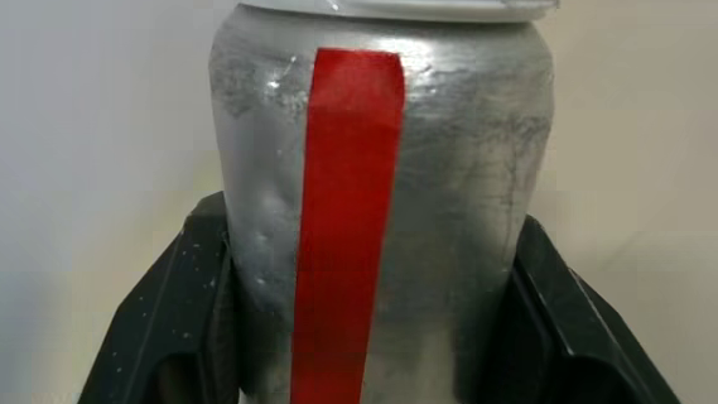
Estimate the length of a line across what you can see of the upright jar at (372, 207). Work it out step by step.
Actual size ≈ 3.9 cm
Edges: (226, 201), (525, 214)
Size in pixels = √((525 - 226)² + (214 - 201)²) = 299 px
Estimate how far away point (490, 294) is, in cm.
6.6
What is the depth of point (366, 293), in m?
0.06
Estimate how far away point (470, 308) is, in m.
0.07
